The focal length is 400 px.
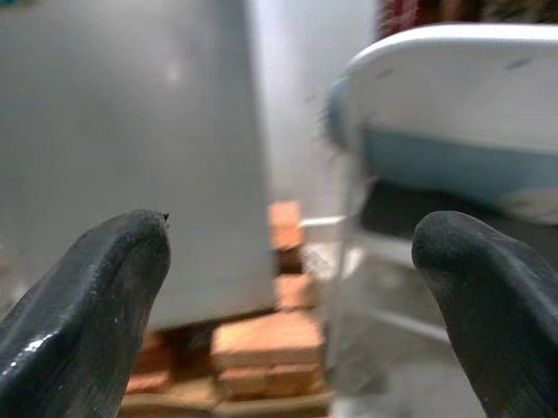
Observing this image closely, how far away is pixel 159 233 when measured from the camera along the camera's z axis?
0.091 metres

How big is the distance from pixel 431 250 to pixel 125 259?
68mm

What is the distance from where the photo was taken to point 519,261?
0.072 meters

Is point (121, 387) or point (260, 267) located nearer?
point (121, 387)

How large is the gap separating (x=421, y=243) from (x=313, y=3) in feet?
3.023

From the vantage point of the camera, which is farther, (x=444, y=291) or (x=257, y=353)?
(x=257, y=353)

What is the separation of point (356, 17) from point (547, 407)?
0.990 metres

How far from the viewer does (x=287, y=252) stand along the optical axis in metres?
1.000

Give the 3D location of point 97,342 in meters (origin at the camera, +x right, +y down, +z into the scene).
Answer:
(-0.030, 0.022, 0.064)

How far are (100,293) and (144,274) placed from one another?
0.066ft

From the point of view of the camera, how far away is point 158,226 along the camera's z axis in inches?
3.55

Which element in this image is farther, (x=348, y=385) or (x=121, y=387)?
(x=348, y=385)

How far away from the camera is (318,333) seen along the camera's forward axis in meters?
0.838

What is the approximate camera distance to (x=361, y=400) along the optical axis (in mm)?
890

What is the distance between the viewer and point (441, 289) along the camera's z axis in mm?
92

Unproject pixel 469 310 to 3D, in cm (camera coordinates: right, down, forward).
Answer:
(3.9, 2.1, 8.2)

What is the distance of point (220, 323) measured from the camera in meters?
0.876

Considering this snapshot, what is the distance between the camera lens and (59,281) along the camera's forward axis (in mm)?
64

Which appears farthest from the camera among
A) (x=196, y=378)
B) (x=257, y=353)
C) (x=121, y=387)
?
(x=196, y=378)

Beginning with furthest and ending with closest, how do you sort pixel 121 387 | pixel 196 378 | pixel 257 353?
pixel 196 378 > pixel 257 353 > pixel 121 387

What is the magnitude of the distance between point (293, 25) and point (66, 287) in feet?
3.145

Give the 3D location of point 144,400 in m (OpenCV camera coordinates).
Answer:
(-0.297, 0.426, 0.870)
